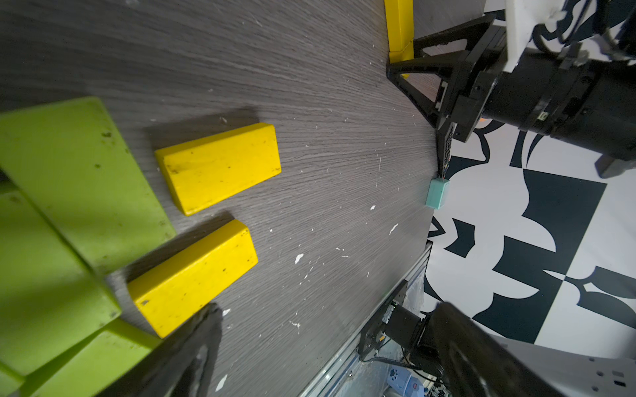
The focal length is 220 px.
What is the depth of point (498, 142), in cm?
55.5
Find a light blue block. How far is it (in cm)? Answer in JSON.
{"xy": [438, 188], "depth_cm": 50.1}
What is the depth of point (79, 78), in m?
0.081
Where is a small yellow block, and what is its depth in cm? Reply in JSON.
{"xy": [402, 30], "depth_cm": 22.0}
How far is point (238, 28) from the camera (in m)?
0.118
